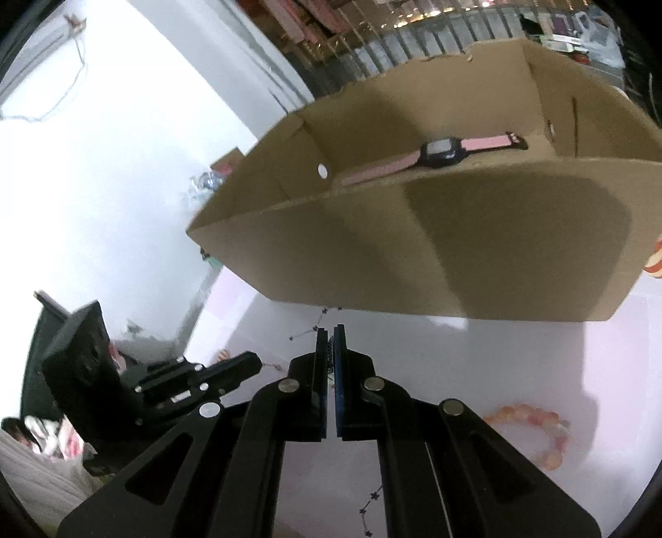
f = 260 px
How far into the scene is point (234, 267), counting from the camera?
Its depth is about 8.2 in.
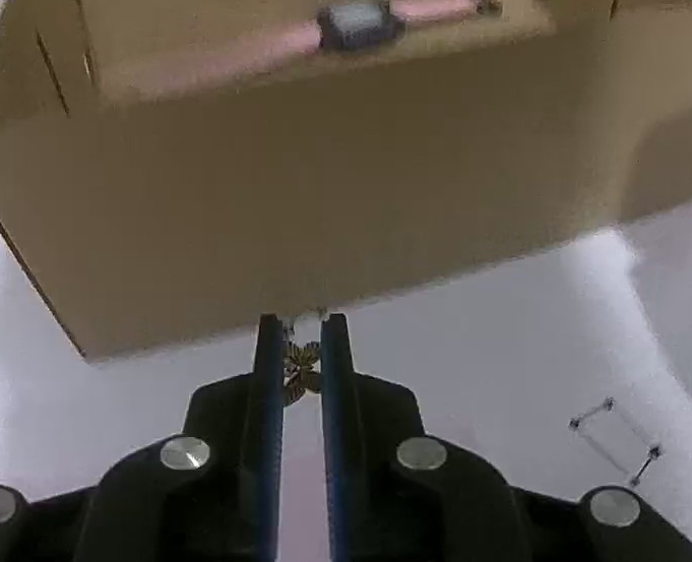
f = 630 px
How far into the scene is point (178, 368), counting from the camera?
Its depth is about 8.9 in.
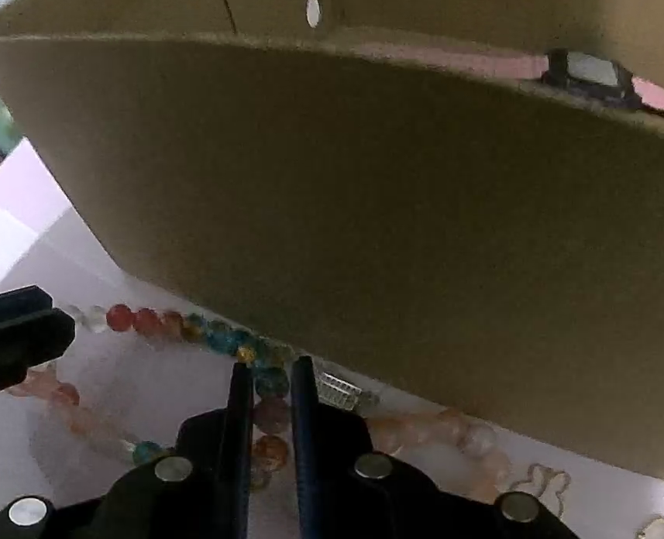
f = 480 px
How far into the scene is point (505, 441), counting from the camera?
Its depth is about 5.1 in.
